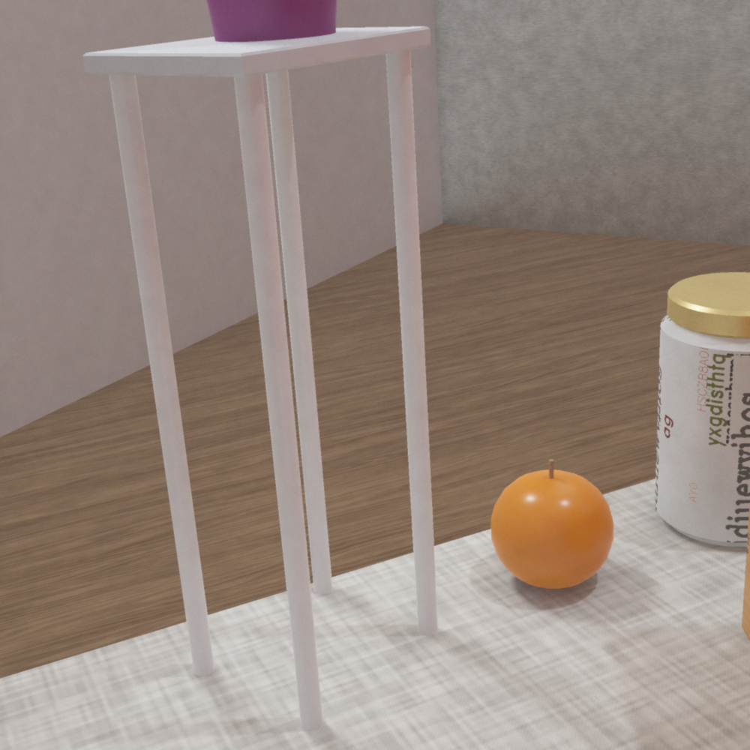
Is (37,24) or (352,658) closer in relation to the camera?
(352,658)

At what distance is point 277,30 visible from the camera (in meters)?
0.430

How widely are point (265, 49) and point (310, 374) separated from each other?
199 millimetres

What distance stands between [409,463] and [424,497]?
0.018 m

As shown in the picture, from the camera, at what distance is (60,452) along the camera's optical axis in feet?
8.441

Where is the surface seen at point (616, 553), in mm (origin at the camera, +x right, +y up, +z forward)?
(134, -99, 614)

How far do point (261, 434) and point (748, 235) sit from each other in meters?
2.146

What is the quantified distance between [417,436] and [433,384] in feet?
7.633

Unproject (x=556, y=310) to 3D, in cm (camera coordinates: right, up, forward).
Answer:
(55.0, 19.4, 334.3)

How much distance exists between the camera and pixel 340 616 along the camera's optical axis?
572mm

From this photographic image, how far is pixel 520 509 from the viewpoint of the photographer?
0.563 m

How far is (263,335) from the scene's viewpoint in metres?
0.425

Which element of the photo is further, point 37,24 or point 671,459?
point 37,24

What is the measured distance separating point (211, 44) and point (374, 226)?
11.981ft

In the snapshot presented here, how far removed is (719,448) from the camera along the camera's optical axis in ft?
1.933

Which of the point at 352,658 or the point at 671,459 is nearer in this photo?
the point at 352,658

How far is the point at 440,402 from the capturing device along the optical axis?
2.719 metres

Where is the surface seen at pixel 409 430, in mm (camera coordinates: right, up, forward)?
(16, -26, 513)

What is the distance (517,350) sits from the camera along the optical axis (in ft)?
9.955

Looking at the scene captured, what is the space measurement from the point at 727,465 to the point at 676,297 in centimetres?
9.4

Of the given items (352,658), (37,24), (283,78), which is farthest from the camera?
(37,24)

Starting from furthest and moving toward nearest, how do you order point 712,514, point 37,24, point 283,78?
point 37,24 > point 712,514 > point 283,78

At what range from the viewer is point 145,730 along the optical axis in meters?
0.496
